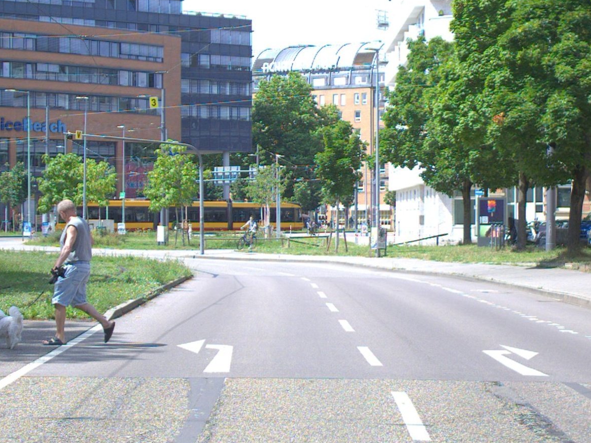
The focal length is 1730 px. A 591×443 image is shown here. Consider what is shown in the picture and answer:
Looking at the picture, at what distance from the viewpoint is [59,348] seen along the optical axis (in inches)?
757

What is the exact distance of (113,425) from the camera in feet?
41.3

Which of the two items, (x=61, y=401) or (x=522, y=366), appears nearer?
(x=61, y=401)

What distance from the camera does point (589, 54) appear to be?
4746cm

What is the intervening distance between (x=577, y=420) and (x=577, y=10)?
36.9m

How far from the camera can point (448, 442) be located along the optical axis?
12.0m

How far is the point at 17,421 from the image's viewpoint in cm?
1285

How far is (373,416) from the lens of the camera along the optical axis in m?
13.3

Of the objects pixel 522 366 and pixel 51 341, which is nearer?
pixel 522 366

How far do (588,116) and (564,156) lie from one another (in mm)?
9829

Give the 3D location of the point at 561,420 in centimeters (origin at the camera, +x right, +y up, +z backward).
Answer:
(206, -153, -1340)

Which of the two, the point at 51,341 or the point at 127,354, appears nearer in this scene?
the point at 127,354

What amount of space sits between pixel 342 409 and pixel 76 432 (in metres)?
2.46

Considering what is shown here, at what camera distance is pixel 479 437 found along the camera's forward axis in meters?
12.3

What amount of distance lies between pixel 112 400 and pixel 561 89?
121 ft

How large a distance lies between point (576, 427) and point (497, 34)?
141ft

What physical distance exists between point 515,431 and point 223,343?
28.4ft

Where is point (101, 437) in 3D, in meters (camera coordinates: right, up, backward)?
(-1.34, -1.49, -11.96)

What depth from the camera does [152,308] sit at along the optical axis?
1093 inches

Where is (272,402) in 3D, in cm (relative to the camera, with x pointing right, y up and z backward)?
(-19, -148, -1418)

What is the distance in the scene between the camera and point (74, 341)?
64.4 ft

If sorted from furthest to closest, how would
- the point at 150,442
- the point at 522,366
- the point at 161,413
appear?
the point at 522,366 > the point at 161,413 > the point at 150,442

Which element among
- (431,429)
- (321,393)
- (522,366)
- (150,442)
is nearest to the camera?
(150,442)
